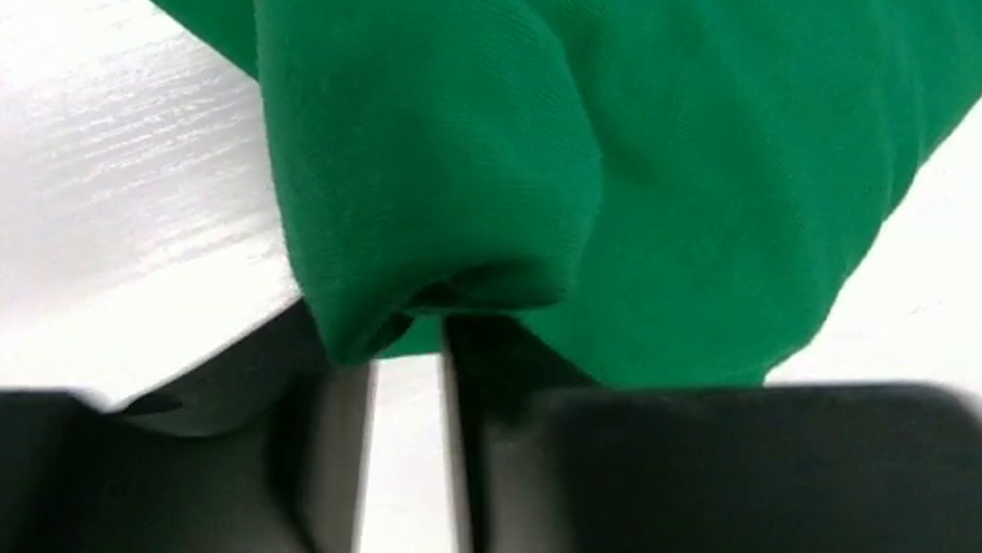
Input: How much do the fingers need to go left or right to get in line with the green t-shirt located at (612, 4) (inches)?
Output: 1.5 inches to the right or so.
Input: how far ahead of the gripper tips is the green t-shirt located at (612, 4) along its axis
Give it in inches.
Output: 1.1 inches more.
